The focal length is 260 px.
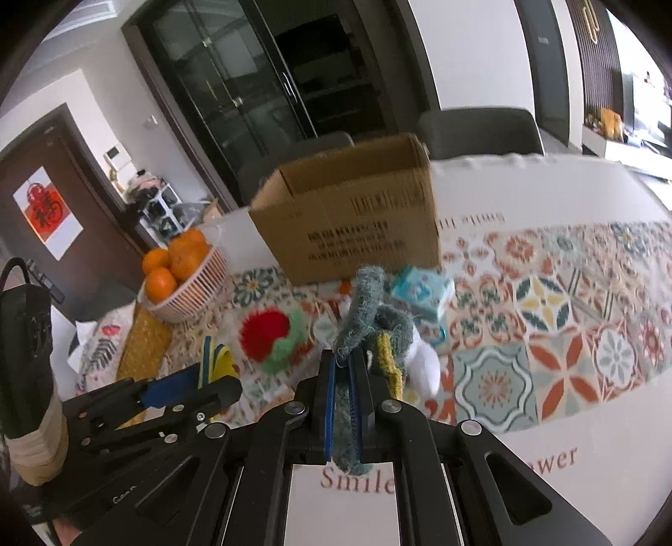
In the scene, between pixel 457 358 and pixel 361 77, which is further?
pixel 361 77

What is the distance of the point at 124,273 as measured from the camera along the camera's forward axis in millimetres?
1520

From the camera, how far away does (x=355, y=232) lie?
0.318 m

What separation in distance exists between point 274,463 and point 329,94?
3.382 m

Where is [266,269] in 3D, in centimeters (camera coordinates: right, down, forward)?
(-14.1, -3.8, 48.5)

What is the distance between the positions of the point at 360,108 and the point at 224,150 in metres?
1.933

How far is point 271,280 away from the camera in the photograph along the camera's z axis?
45.8 cm

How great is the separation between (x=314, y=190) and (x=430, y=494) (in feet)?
1.477

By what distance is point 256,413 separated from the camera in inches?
11.72

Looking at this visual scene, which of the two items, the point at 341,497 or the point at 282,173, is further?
the point at 282,173

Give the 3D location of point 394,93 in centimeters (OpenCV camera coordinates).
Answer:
(32.4, -117.3, 119.7)

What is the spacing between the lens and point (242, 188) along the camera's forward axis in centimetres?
71.4

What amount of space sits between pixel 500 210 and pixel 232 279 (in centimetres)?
53.9

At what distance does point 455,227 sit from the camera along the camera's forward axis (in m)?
0.392

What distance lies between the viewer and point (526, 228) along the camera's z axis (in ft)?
1.112

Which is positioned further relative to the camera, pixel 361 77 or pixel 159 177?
pixel 361 77

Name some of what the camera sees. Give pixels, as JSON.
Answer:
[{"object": "dark green knitted glove", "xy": [363, 294]}]

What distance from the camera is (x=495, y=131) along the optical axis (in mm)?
503
